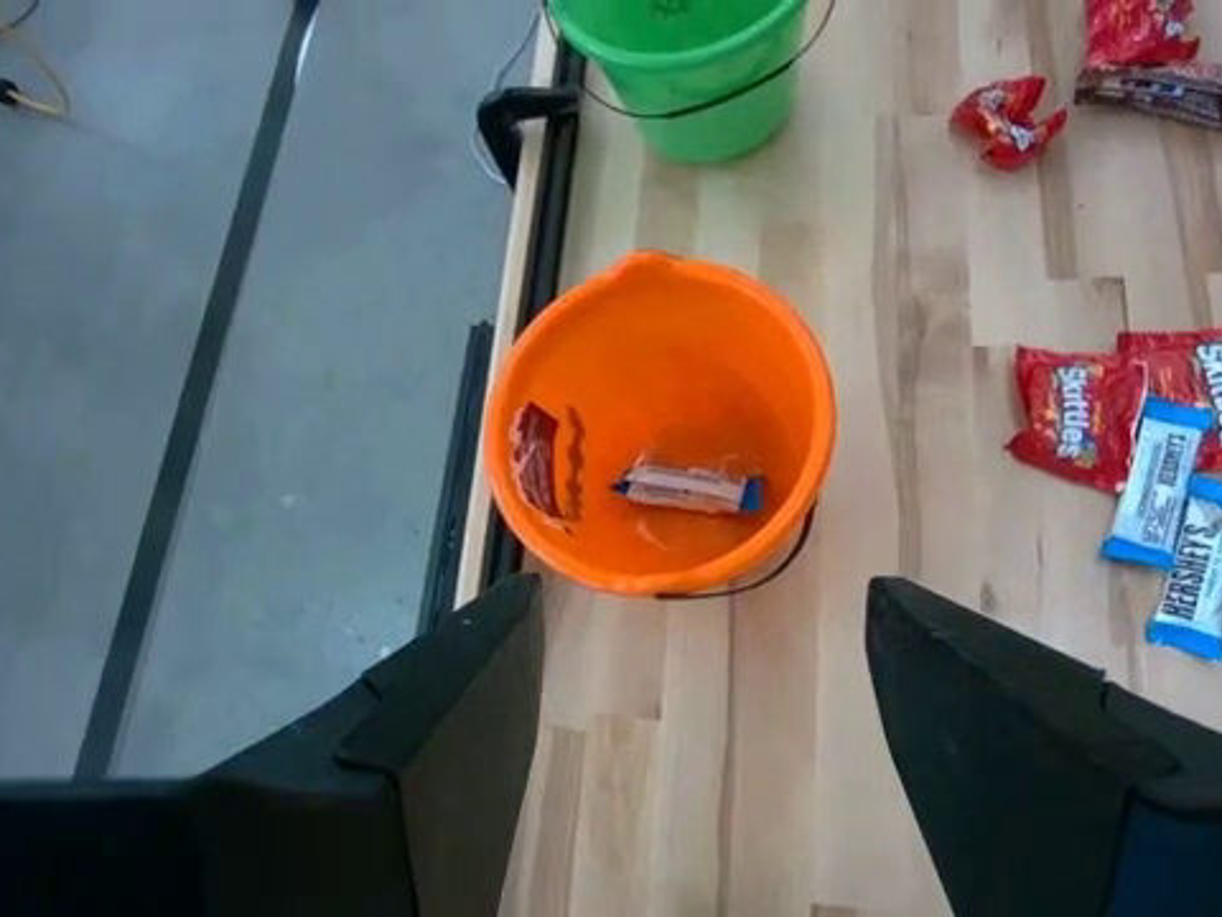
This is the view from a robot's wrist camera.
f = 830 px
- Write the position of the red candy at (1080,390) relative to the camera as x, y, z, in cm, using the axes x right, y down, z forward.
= [25.3, -4.3, 46.5]
